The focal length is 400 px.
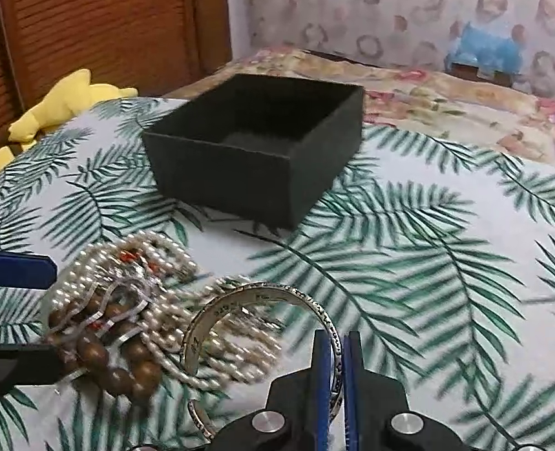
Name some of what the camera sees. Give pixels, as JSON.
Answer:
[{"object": "bangle", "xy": [232, 304]}]

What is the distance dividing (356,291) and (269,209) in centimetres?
7.9

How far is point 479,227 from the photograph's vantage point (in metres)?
0.244

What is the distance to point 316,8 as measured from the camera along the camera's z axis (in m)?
1.987

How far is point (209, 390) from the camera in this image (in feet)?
0.587

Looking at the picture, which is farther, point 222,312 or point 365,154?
point 365,154

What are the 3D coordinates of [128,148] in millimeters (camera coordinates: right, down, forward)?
(-157, -80, 390)

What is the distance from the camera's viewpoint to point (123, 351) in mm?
190

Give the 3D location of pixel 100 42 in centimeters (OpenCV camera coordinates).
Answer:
(-54.4, -54.1, 101.8)

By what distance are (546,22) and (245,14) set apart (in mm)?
1712

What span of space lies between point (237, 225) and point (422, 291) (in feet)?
0.427

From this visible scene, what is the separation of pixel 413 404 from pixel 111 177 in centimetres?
31.5

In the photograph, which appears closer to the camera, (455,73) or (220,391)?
(220,391)

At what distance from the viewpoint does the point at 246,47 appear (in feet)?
7.724

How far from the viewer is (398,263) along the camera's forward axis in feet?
0.747

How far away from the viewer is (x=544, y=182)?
27.5 cm

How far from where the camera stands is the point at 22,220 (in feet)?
1.044

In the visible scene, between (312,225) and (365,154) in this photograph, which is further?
(365,154)
